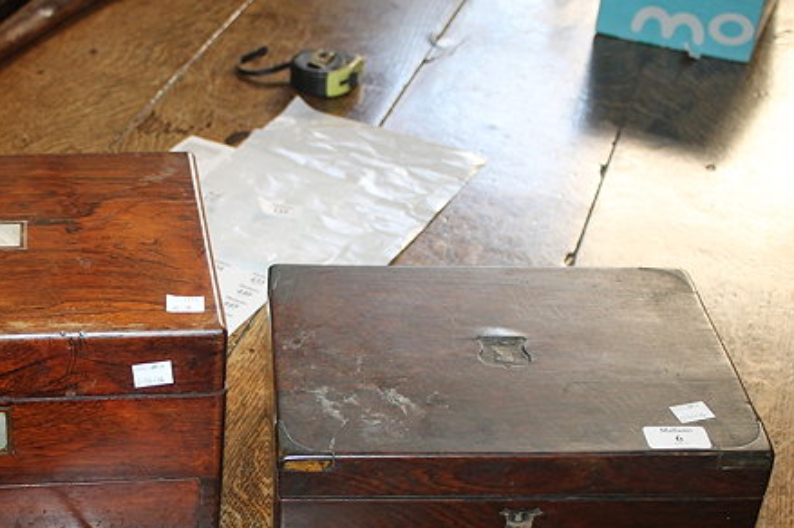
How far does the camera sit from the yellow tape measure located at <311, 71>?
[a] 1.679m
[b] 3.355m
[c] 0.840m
[a] 1.679m
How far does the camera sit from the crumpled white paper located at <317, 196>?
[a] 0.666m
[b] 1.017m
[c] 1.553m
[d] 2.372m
[c] 1.553m
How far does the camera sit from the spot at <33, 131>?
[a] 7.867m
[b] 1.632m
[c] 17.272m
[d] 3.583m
[b] 1.632m
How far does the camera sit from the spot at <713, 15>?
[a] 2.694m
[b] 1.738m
[b] 1.738m
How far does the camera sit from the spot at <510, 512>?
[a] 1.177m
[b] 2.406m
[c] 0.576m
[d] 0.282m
[a] 1.177m
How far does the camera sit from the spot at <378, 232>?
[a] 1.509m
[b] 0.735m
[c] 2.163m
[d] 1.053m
[a] 1.509m
